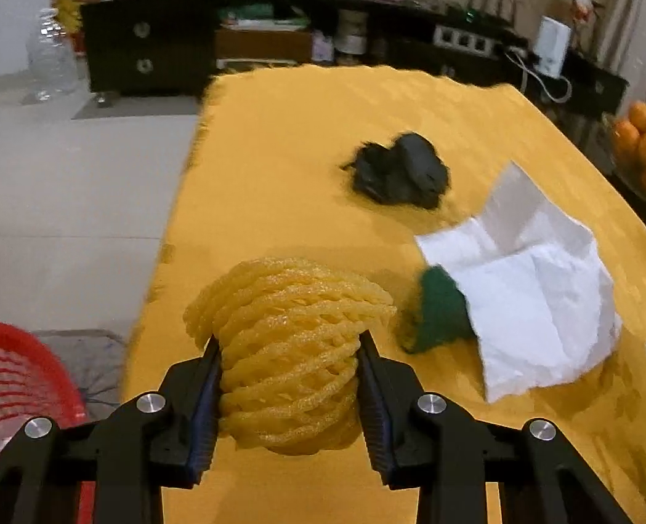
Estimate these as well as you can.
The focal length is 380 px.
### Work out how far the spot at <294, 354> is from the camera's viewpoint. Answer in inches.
3.4 inches

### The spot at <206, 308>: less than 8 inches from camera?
yes

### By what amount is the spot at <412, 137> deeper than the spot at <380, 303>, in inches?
6.5 inches

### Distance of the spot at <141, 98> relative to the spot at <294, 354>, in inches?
60.4 inches

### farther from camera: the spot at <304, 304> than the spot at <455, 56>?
no

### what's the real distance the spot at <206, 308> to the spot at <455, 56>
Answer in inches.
54.7 inches

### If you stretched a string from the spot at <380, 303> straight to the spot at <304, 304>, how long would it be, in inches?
1.1 inches

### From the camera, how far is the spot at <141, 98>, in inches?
50.3 inches

